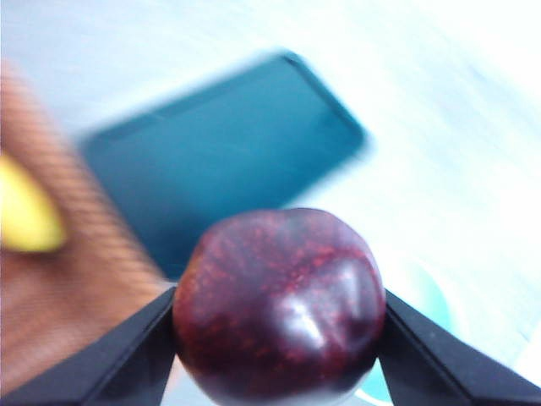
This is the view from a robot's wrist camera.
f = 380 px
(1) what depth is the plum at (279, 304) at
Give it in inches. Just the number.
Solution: 3.3
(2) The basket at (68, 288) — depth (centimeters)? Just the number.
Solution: 28.8
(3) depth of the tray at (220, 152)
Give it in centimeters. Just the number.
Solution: 37.6
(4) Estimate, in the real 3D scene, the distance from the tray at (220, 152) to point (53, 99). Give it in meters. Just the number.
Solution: 0.159
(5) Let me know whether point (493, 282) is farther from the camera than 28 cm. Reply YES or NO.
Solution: YES
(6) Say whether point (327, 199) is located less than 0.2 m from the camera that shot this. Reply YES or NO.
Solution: NO
